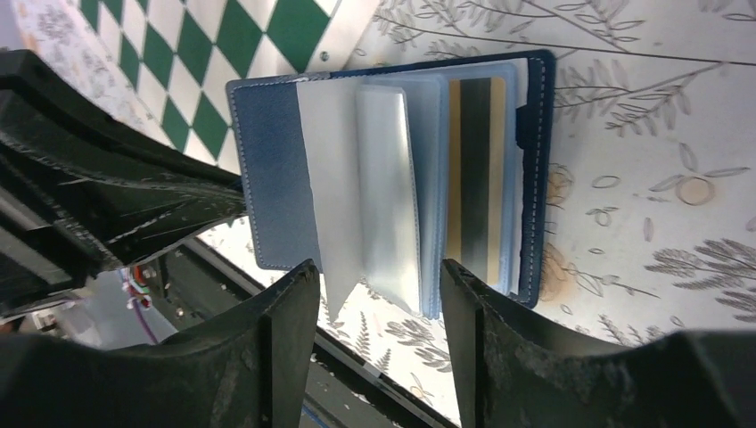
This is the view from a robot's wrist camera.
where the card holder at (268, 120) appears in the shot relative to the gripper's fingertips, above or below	above
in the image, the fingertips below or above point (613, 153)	below
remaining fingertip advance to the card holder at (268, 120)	7 centimetres
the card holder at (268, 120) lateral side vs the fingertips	left
